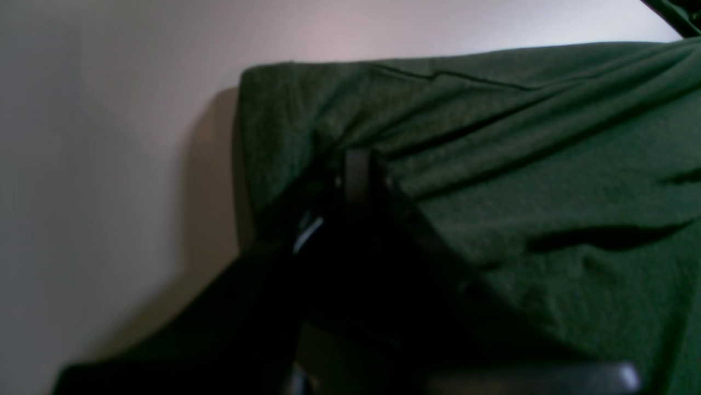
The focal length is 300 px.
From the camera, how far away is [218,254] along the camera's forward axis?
113 millimetres

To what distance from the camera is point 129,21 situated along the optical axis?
4.75 inches

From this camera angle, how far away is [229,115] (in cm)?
12.3

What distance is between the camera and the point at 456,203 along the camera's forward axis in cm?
13.4

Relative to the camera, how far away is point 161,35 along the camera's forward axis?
0.12 meters

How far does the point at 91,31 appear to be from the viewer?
0.12m

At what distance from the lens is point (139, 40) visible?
120mm

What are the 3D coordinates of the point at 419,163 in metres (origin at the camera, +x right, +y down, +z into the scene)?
(0.028, -0.016, 0.131)

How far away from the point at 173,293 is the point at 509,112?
167mm

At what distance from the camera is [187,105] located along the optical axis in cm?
12.0

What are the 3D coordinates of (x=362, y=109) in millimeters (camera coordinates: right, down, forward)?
(3, -39, 128)

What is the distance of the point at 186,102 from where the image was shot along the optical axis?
0.12 metres

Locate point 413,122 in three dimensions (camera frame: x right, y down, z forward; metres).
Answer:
(0.026, -0.035, 0.135)
